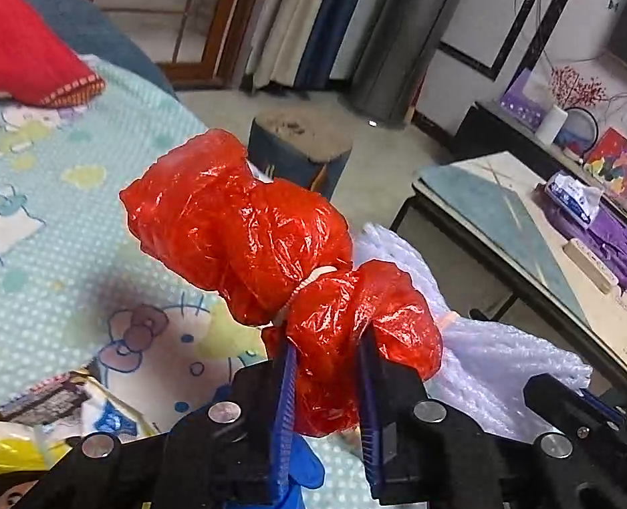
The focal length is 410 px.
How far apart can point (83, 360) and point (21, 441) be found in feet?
0.23

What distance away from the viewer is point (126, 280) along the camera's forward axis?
0.23 meters

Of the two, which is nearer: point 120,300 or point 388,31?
point 120,300

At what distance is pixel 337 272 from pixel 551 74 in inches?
90.46

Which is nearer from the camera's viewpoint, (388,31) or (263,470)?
(263,470)

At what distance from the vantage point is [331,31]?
1870 millimetres

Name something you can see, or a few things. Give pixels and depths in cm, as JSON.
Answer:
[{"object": "crumpled red plastic bag", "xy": [249, 240], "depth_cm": 11.9}]

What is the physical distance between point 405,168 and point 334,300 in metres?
1.93

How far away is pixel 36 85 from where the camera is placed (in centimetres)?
30.1

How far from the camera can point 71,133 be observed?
0.31 m

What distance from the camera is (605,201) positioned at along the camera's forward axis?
4.809ft

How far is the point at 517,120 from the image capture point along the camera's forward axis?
183.5 centimetres

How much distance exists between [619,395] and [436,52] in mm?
2220

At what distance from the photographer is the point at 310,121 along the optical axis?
1381 millimetres

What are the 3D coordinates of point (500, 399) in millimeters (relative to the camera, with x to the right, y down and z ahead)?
(93, 74, 183)

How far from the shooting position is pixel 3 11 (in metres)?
0.26

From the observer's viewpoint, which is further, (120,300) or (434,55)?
(434,55)

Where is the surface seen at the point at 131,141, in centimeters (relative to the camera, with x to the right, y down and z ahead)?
(-16.2, -9.9, 33.1)
